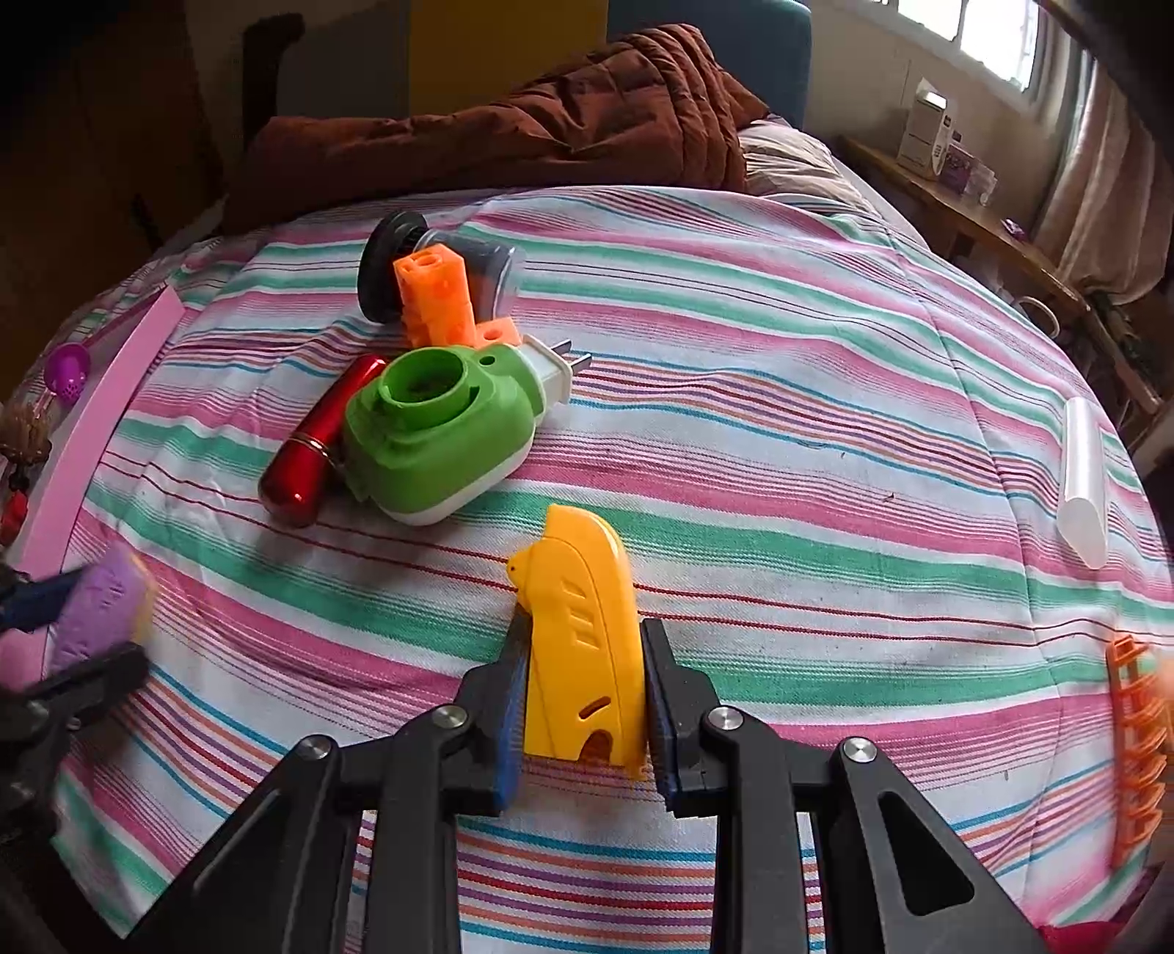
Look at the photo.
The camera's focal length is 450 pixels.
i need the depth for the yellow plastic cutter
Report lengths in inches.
4.0

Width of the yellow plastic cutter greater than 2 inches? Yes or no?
no

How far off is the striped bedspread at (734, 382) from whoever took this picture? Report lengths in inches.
7.1

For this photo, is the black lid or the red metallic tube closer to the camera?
red metallic tube

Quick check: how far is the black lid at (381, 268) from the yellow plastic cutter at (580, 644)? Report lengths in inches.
6.8

